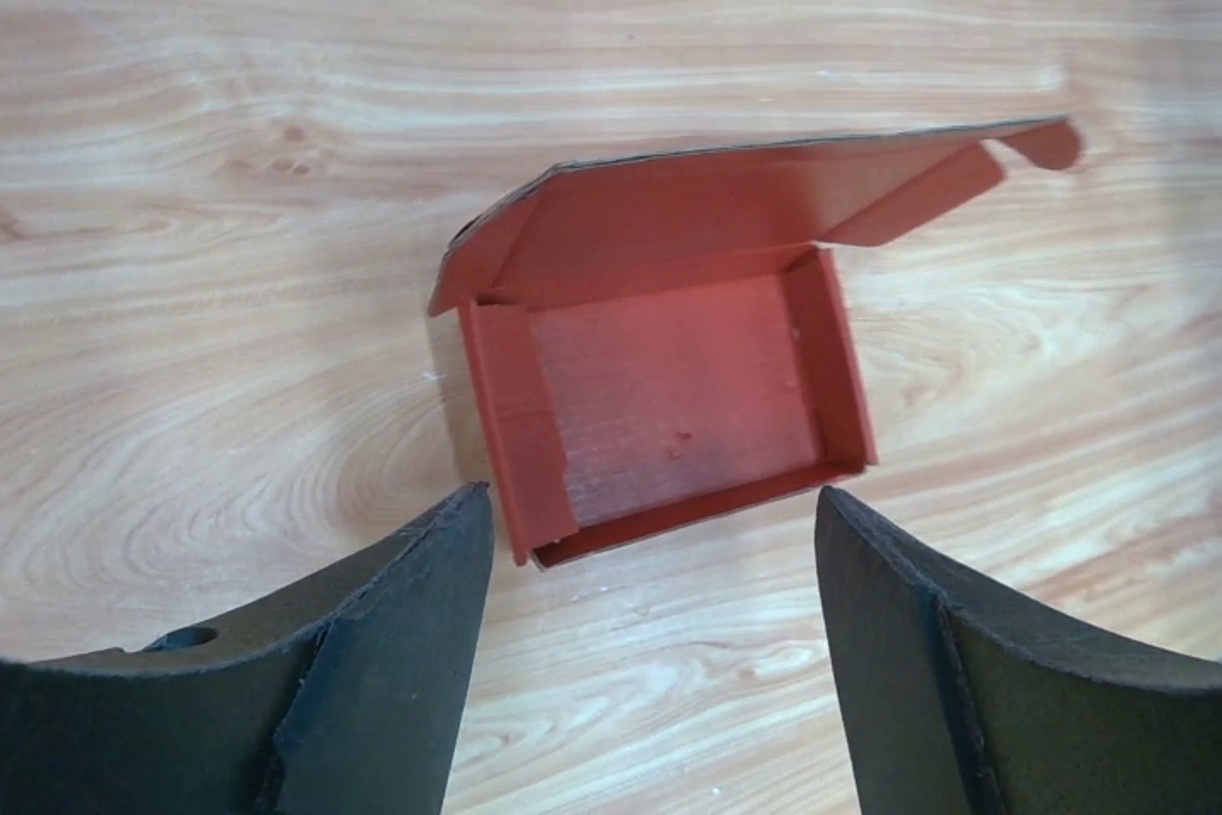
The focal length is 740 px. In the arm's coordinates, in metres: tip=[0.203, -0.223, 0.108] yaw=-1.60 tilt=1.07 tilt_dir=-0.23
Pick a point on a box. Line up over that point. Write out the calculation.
Box: pixel (639, 289)
Where the gripper would land: (563, 504)
Error right in the image ≈ 0.028 m
Error up in the image ≈ 0.075 m
Image right, in the arm's axes = (cos(yaw), sin(yaw)) = (cos(-1.60), sin(-1.60)) = (-0.029, -1.000)
Image up, in the arm's axes = (-sin(yaw), cos(yaw)) = (1.000, -0.029)
Move = error right * image right + error up * image up = 0.028 * (-0.029, -1.000) + 0.075 * (1.000, -0.029) = (0.074, -0.030) m
Target = tip + move = (0.203, -0.223) + (0.074, -0.030) = (0.277, -0.253) m
Length of the move = sqrt(0.074^2 + (-0.030)^2) = 0.080 m
Already lined up (within 0.02 m)? 0.080 >= 0.02, so no
